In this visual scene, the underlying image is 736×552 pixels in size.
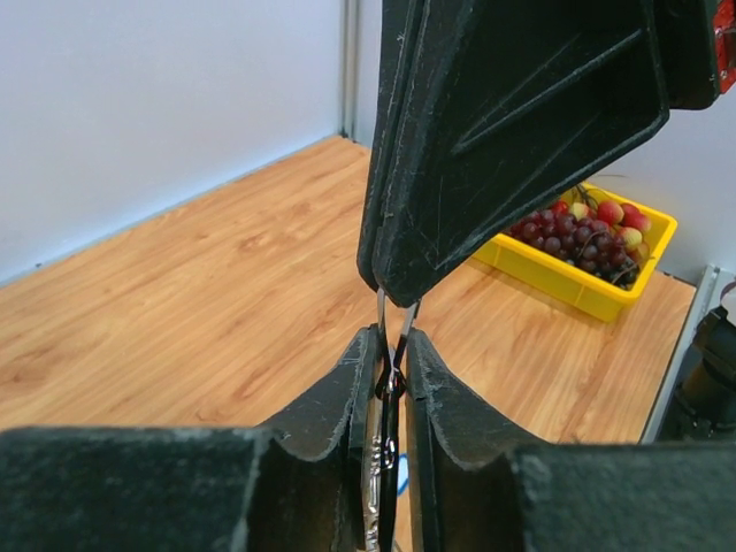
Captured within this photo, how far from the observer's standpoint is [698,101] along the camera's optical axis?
0.109 meters

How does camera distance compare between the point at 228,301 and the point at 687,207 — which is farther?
the point at 687,207

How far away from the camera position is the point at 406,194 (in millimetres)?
107

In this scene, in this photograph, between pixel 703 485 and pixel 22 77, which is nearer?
pixel 703 485

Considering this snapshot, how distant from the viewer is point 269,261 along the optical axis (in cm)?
69.8

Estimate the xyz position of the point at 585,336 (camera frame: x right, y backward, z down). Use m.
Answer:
(0.279, -0.618, 0.077)

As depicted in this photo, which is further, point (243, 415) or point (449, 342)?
point (449, 342)

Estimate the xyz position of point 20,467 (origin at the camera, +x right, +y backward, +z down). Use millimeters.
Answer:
(-24, -35, 13)

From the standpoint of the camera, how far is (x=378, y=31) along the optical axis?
3.039ft

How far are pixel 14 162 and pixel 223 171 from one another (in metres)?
0.307

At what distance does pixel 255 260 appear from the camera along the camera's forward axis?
0.700 m

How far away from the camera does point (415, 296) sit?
11.6 cm

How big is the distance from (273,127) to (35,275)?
45.1 centimetres

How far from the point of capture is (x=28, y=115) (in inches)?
23.77

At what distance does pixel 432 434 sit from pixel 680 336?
685 mm

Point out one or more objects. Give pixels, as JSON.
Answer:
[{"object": "wire", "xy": [390, 398]}]

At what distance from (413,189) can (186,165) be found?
2.538 feet

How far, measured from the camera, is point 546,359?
0.587 metres
